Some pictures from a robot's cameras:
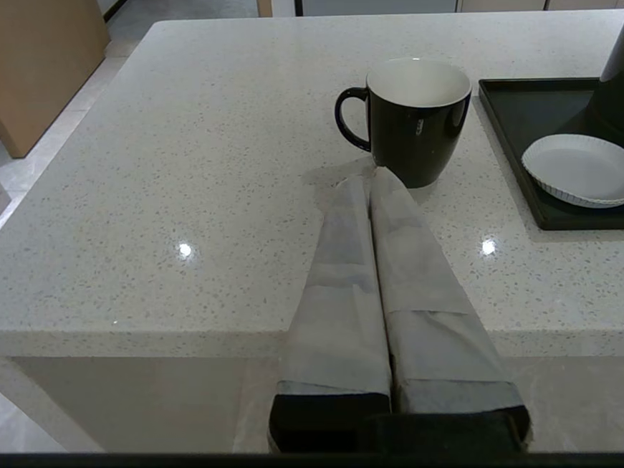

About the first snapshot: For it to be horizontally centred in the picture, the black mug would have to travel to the left.
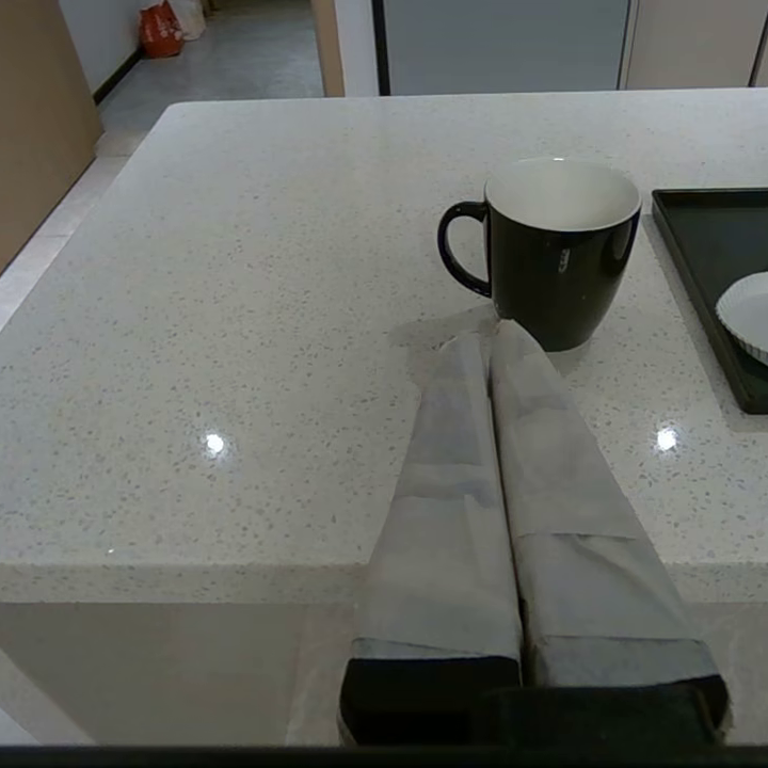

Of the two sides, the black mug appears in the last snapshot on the right.
